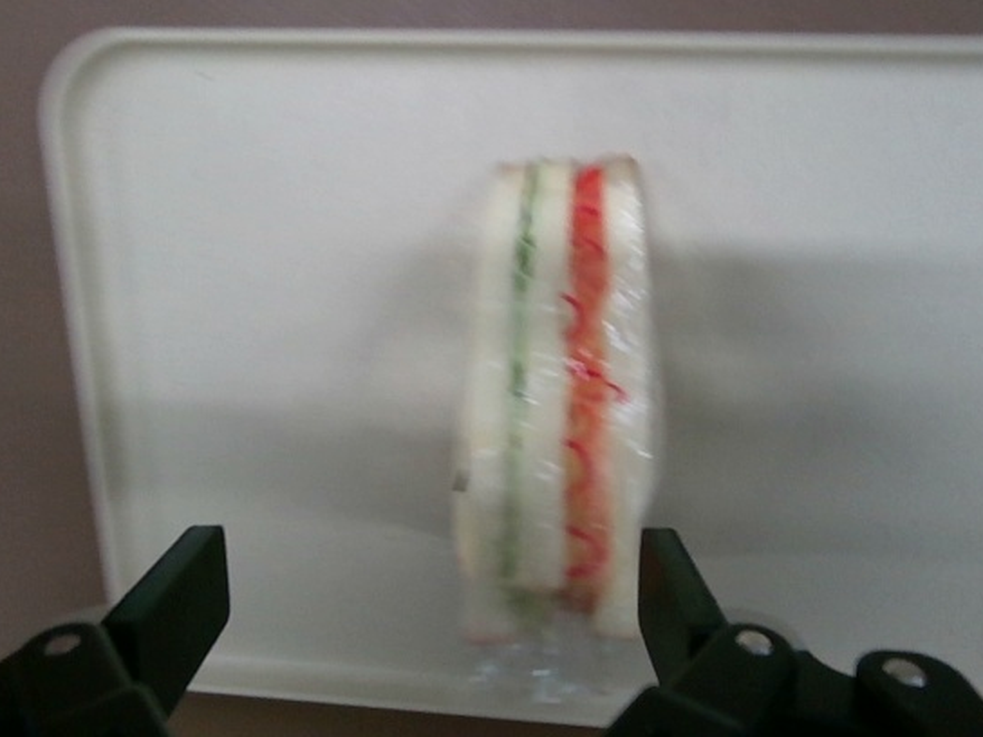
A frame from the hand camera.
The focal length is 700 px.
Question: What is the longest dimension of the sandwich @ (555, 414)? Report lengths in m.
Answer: about 0.135 meters

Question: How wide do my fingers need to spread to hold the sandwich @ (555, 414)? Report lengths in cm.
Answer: about 5.2 centimeters

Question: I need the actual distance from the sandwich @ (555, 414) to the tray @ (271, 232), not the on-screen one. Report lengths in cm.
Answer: about 13.1 centimeters

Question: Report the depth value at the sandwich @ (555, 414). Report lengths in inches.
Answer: about 7.3 inches

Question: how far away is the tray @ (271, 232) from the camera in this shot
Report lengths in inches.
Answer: about 10.0 inches

